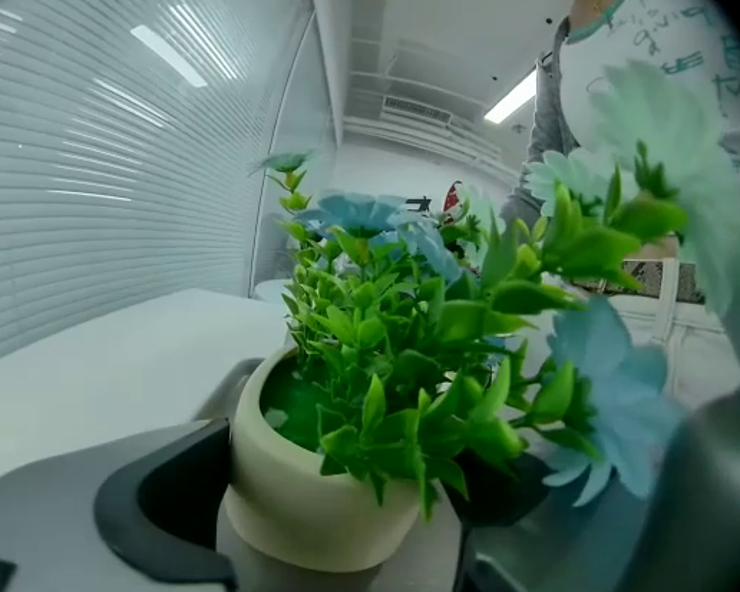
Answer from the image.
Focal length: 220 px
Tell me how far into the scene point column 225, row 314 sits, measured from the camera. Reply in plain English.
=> The distance between the lens and point column 225, row 314 is 0.37 metres.
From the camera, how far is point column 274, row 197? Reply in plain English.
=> The estimated depth of point column 274, row 197 from the camera is 1.09 metres.
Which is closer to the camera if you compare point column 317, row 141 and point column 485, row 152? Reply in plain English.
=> Comparing point column 317, row 141 and point column 485, row 152, the smaller distance from the camera belongs to point column 317, row 141.
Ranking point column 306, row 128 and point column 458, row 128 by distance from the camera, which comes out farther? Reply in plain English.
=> As for point column 306, row 128 and point column 458, row 128, the farther away is point column 458, row 128.
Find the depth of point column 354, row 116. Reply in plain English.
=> The range from the camera to point column 354, row 116 is 2.60 metres.
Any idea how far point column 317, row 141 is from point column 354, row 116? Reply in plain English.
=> The real-world distance between point column 317, row 141 and point column 354, row 116 is approximately 1.49 metres.
